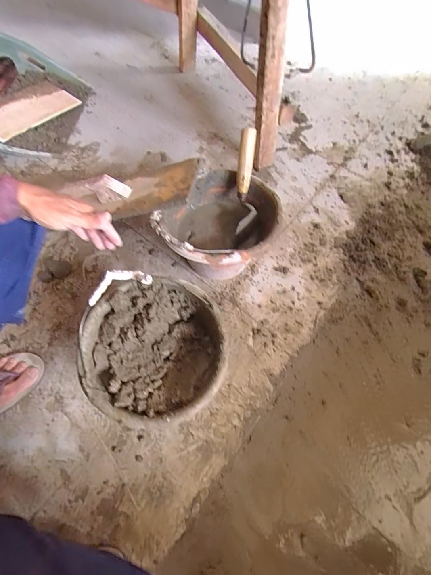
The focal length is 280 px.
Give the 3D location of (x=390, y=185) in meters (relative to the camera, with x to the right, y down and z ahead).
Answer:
(0.546, -0.317, 0.878)

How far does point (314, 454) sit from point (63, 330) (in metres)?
0.598

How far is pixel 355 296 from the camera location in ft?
2.323

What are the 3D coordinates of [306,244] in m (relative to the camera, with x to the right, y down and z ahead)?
(0.251, -0.118, 0.772)

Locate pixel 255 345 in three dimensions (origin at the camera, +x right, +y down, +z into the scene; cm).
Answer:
(9.1, 13.3, 64.4)

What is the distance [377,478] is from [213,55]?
4.377ft

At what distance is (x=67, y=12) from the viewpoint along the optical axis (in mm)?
1080

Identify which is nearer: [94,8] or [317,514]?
[317,514]

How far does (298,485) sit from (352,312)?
0.394 metres

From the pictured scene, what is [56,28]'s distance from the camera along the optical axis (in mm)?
1109

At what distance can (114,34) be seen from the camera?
1036mm

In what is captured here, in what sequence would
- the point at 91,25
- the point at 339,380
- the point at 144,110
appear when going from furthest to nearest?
the point at 91,25 > the point at 144,110 > the point at 339,380

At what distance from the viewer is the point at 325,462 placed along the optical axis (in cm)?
54.6

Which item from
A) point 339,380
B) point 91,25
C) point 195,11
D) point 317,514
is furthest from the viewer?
point 91,25

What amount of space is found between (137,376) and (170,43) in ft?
3.972

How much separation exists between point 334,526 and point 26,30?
1.884 metres

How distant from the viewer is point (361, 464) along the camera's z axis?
1.781ft

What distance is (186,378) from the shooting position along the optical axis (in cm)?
47.9

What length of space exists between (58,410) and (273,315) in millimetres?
505

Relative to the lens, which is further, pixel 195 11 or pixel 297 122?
pixel 297 122

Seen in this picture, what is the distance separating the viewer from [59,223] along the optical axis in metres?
0.384

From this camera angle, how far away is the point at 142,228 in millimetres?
766

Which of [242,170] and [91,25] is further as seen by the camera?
[91,25]
